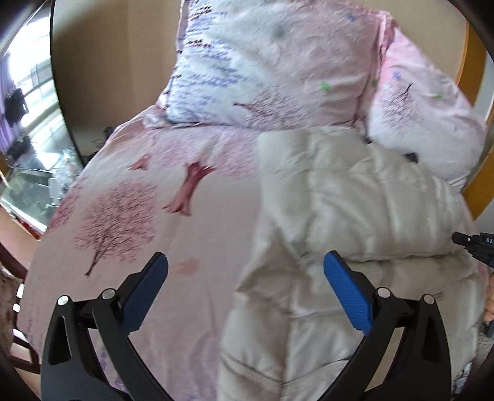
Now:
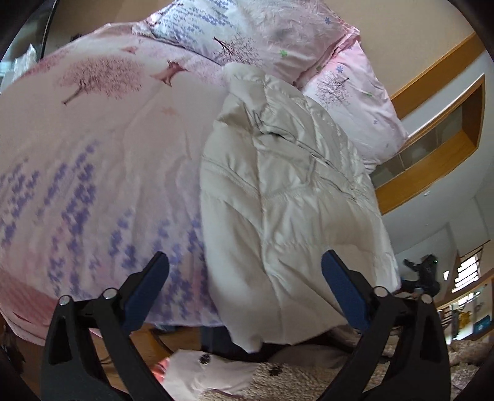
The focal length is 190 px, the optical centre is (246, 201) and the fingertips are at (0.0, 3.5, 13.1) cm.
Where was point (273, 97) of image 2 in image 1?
[322, 192]
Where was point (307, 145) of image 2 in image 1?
[380, 253]
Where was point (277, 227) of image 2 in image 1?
out of view
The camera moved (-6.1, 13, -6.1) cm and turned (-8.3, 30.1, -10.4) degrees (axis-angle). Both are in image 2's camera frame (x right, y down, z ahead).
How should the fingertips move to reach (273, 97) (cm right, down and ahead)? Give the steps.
In image 1: (322, 192)
Lens distortion: too large to triangulate
Depth ≈ 26.0 cm
Right of the camera ≈ 4.2 cm
Down from the camera ≈ -16.0 cm
From the fingertips = (right, down, depth) - fingertips = (4.2, -16.0, 26.0) - (0.0, 3.5, 13.1) = (4.2, -19.5, 12.9) cm
Is that point where the fingertips would close? no
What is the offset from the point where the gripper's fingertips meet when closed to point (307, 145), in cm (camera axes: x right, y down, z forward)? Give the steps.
In image 1: (380, 253)
Lens distortion: too large to triangulate
Depth ≈ 27.1 cm
Right of the camera ≈ 9.5 cm
Down from the camera ≈ -8.5 cm
From the fingertips = (right, down, depth) - fingertips = (9.5, -8.5, 27.1) - (0.0, 3.5, 13.1) = (9.5, -12.0, 14.0) cm
Is that point where the fingertips would close? no
